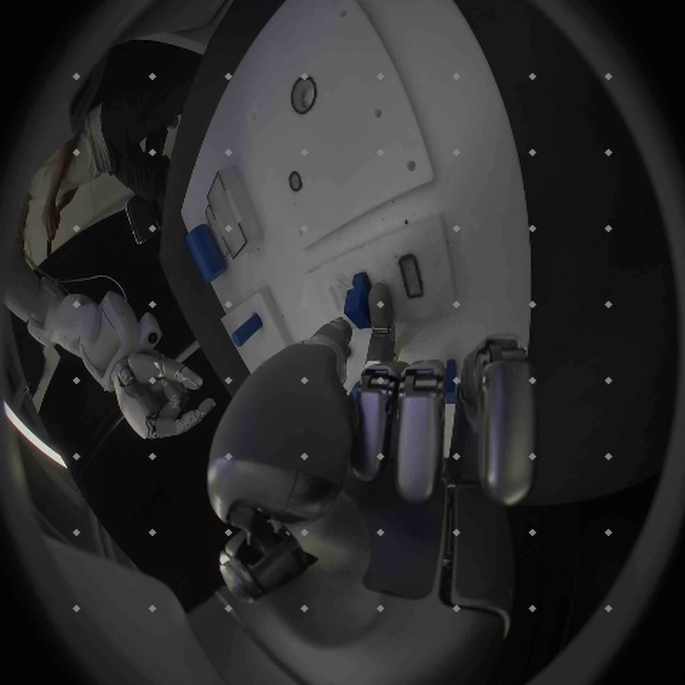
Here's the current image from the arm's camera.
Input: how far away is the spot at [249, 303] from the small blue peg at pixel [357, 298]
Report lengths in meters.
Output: About 0.156 m
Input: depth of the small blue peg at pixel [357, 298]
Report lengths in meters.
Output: About 0.123 m
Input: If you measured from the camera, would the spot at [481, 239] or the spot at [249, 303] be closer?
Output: The spot at [481, 239]
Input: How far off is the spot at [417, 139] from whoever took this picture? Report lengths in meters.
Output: About 0.077 m
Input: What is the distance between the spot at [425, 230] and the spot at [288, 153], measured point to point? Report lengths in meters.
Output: About 0.107 m
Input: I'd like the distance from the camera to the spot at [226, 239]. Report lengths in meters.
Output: About 0.174 m
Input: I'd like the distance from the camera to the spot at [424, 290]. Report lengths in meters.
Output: About 0.117 m
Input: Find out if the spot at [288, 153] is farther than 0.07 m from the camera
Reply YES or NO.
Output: YES
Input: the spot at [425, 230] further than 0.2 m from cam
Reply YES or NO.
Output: NO
